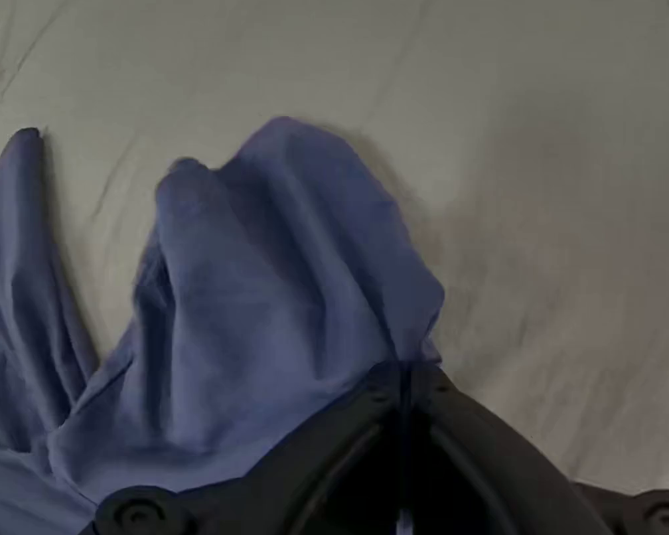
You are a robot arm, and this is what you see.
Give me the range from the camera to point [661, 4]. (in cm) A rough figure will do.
16 centimetres
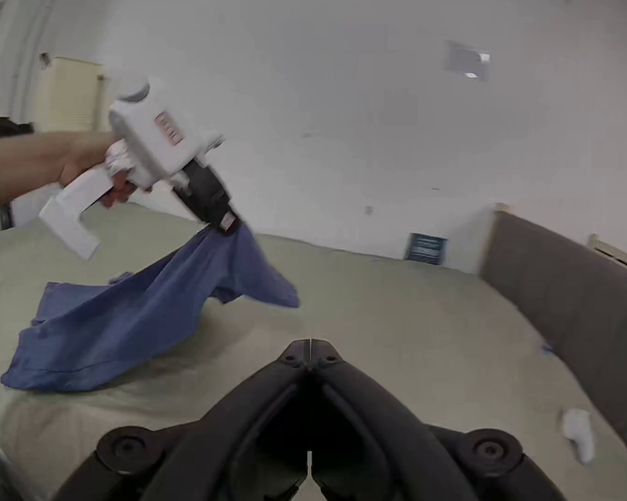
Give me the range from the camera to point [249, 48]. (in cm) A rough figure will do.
96 centimetres
